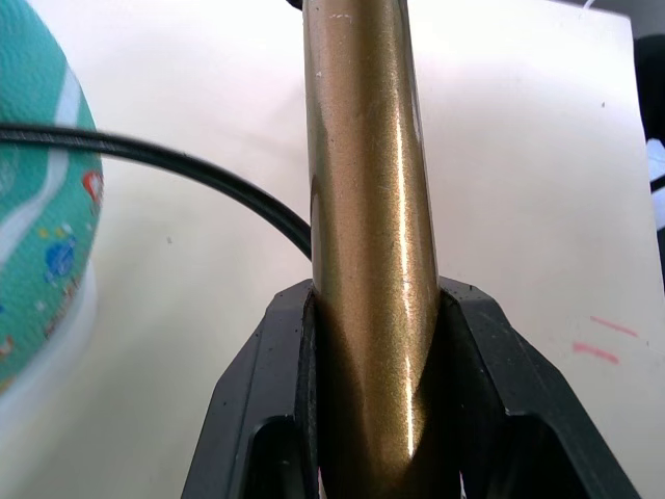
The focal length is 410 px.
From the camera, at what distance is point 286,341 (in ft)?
0.217

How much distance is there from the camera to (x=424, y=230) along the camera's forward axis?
0.083m

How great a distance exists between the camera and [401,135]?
0.286 ft

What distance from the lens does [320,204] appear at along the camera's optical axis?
8.7cm

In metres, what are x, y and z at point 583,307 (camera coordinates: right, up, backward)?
(0.116, -0.026, -0.190)

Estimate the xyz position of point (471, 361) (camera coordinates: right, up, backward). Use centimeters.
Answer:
(2.1, -1.7, -6.3)

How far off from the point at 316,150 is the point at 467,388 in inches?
2.26

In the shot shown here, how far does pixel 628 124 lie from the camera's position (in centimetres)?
29.8

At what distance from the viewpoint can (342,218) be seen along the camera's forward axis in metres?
0.082

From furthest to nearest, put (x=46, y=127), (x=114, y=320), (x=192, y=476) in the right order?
(x=114, y=320)
(x=46, y=127)
(x=192, y=476)

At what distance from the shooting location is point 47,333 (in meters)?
0.138

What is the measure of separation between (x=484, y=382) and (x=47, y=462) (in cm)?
14.7

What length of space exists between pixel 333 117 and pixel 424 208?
28mm

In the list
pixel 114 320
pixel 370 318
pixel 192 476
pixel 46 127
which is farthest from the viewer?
pixel 114 320

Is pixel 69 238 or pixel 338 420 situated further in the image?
pixel 69 238

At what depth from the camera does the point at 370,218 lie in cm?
8.0

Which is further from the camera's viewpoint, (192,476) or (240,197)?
(240,197)

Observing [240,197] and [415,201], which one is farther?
[240,197]

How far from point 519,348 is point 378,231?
0.032 m

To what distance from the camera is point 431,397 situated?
69 mm

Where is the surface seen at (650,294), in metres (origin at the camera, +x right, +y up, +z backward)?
(0.155, -0.021, -0.198)

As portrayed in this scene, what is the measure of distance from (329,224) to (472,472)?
0.050 metres

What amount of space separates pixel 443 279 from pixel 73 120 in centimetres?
12.3
